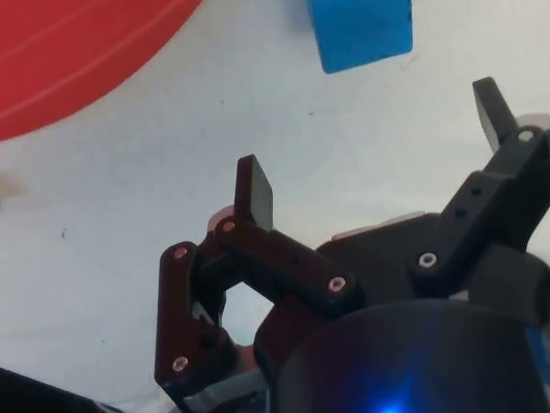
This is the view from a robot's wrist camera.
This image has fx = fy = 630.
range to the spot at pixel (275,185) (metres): 0.50
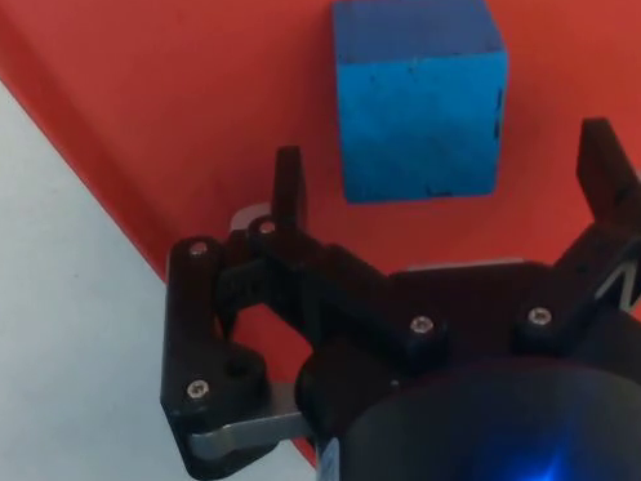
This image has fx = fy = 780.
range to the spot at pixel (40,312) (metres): 0.35
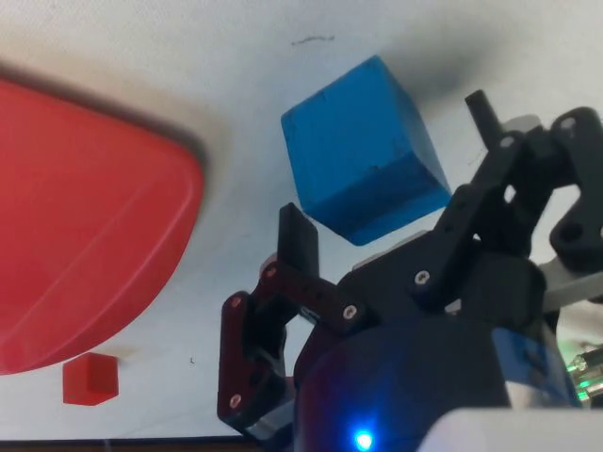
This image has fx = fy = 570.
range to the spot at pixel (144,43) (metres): 0.20
